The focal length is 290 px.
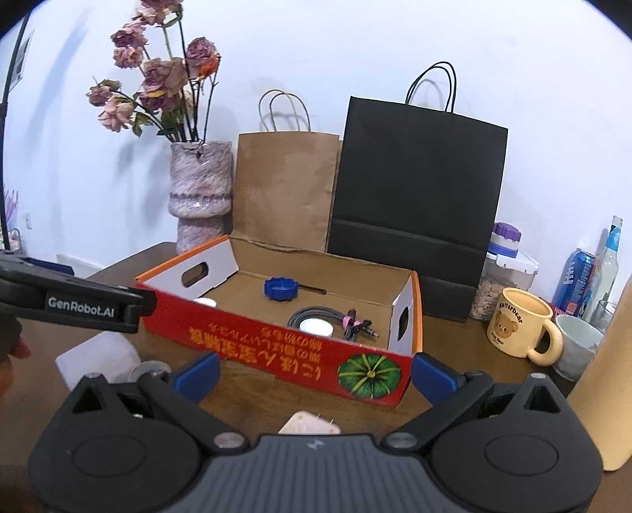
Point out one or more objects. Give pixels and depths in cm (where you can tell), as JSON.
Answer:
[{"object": "tan board", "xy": [608, 379]}, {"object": "blue cap", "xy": [281, 289], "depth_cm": 44.6}, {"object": "grey cup", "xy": [577, 347]}, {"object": "coiled grey cable", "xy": [348, 322]}, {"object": "bear mug", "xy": [521, 324], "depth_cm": 34.7}]

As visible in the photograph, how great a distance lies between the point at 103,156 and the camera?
658mm

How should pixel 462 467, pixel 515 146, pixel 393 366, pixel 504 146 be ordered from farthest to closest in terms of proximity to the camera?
pixel 515 146 → pixel 504 146 → pixel 393 366 → pixel 462 467

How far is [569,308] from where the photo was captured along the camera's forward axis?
0.441 metres

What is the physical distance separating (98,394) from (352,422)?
23.4cm

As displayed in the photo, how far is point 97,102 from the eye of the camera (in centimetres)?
41.6

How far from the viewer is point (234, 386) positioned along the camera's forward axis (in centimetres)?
27.9

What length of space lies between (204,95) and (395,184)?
0.478 metres

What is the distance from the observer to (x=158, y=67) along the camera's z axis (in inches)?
12.32

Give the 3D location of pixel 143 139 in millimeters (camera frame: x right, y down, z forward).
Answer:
(-460, -387, 608)

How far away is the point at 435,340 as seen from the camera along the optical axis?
397mm

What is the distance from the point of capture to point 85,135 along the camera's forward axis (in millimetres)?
644

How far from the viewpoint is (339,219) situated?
45.2cm

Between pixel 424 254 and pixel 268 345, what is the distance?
28.5 cm

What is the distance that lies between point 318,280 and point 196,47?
446 mm

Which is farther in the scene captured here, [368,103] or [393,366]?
[368,103]

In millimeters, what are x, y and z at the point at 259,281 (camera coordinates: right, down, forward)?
(-100, -6, 505)

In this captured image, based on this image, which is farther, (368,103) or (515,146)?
(515,146)
